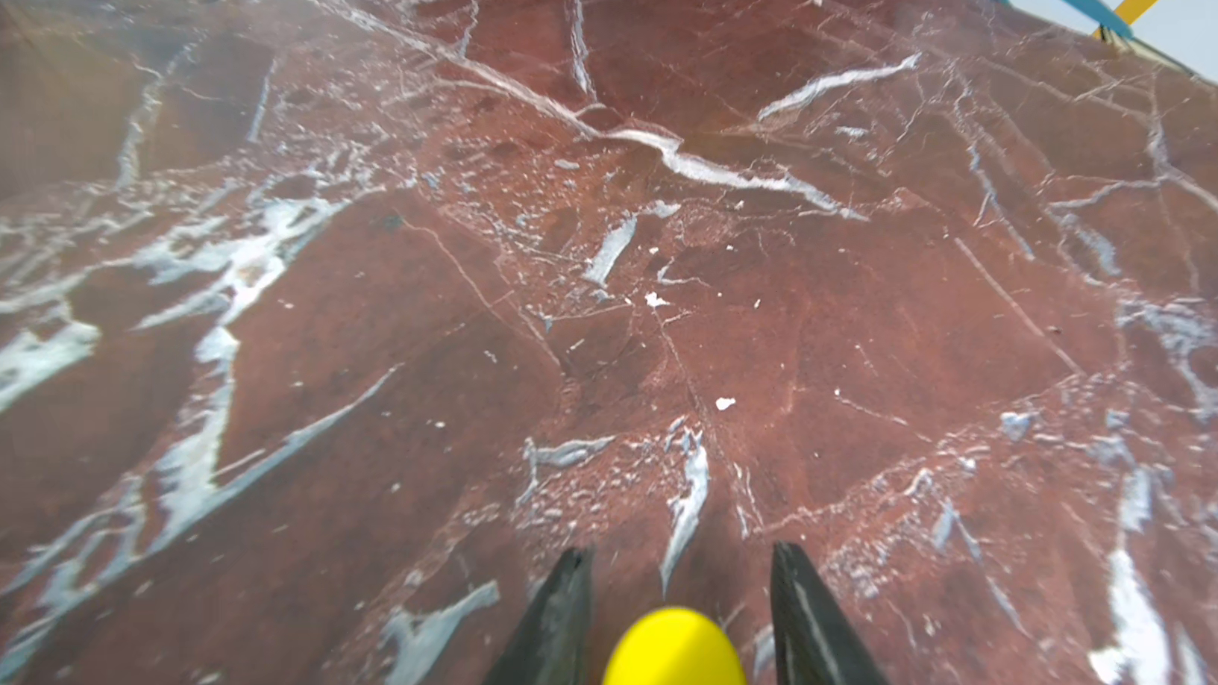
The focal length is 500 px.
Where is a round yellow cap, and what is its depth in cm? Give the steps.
Pixel: (673, 665)
Endpoints: (606, 668), (743, 668)
Apparent size = 743 - 606 = 137 px
Actual size ~ 2.4 cm
Distance = focal length * actual size / apparent size = 500 * 2.4 / 137 = 8.8 cm
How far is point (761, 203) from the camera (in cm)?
20.3
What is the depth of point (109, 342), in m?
0.143
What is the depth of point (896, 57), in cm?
29.3
